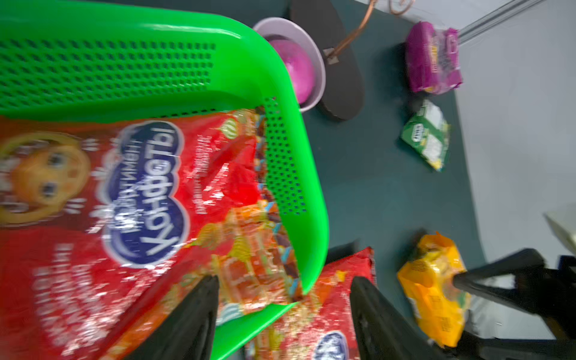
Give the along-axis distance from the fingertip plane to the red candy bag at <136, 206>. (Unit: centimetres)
7.6 cm
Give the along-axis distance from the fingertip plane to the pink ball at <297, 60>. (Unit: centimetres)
21.9 cm
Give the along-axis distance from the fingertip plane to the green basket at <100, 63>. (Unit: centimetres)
12.6 cm
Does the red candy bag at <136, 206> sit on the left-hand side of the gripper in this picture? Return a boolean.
true
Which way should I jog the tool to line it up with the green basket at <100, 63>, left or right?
left
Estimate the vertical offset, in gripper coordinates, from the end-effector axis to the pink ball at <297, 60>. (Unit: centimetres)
9.3 cm up
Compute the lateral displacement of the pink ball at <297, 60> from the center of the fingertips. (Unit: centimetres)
1.5 cm right
